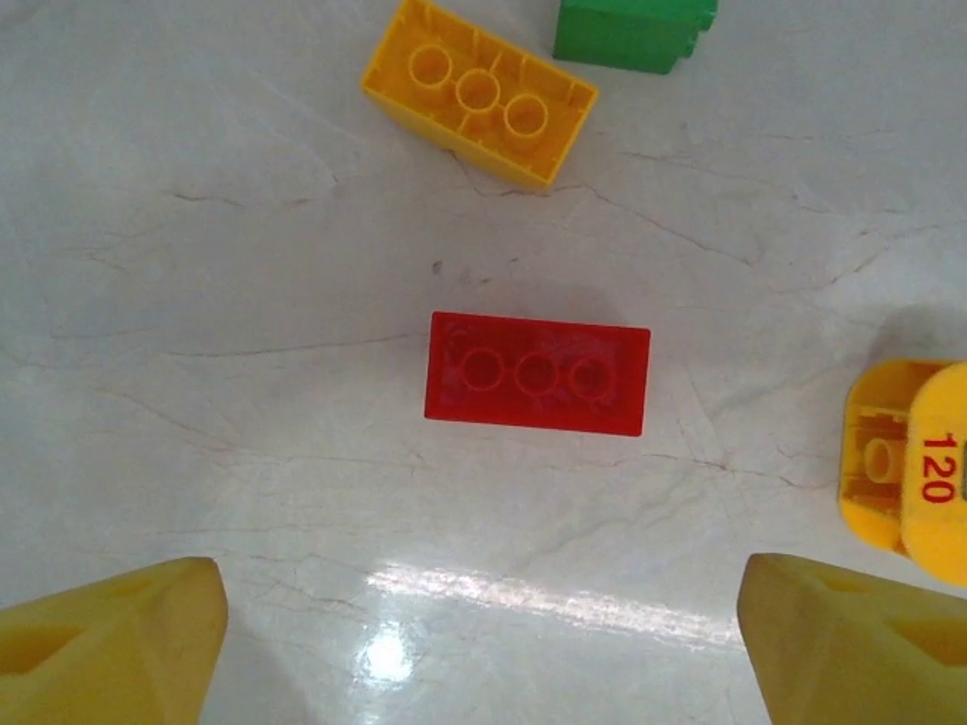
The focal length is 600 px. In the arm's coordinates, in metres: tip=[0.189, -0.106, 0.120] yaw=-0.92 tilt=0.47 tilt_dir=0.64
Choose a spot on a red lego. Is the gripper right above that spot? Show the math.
Red lego: at (505, 370)
Spot straight below the gripper: (475, 475)
Gap right in the image: about 0.008 m
Gap up in the image: about 0.034 m
Image right, in the arm's axes = (cos(yaw), sin(yaw)) = (cos(-0.92), sin(-0.92)) = (0.606, -0.796)
Image up, in the arm's axes = (-sin(yaw), cos(yaw)) = (0.796, 0.606)
Move = gap right * image right + gap up * image up = 0.008 * (0.606, -0.796) + 0.034 * (0.796, 0.606) = (0.032, 0.014) m
Goal = tip + move = (0.189, -0.106) + (0.032, 0.014) = (0.221, -0.092) m
Length of the move = sqrt(0.032^2 + 0.014^2) = 0.035 m
Lined up (within 0.02 m)? 0.035 >= 0.02, so no
